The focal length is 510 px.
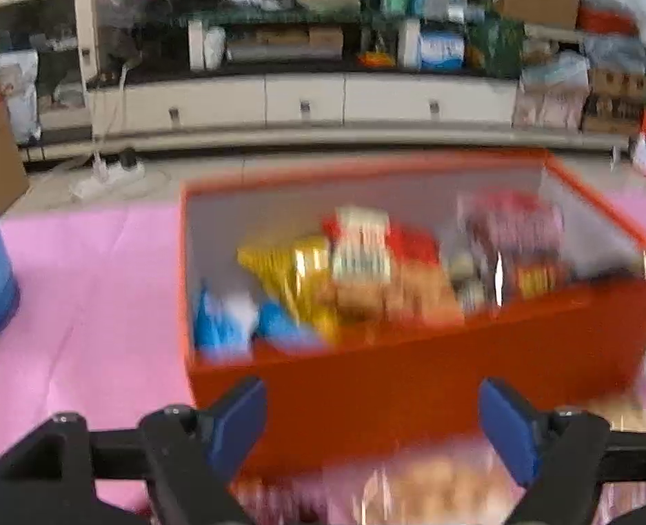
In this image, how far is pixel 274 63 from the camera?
1499 millimetres

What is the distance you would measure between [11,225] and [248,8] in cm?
123.4

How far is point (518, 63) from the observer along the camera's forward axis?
1439 mm

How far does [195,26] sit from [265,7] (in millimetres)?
227

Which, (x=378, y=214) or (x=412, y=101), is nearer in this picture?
(x=378, y=214)

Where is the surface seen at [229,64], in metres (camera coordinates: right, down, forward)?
(-0.300, -0.606, 1.486)

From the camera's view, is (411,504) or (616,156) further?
(616,156)

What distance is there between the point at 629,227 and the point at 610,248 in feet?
0.076

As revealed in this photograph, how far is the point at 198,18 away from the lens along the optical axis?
1431 mm

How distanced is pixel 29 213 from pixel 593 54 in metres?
1.872

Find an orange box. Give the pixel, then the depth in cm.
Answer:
[436,390], 24.3 cm

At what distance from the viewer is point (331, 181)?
0.358 metres

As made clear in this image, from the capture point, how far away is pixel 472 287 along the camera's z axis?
0.291 meters

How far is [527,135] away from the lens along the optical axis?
1.584 metres

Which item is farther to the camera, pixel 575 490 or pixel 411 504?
pixel 411 504

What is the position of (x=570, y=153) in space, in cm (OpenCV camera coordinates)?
(89.7, -40.3, 168.9)

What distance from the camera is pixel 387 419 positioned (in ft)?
0.812

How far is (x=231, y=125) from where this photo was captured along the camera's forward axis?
5.019 ft
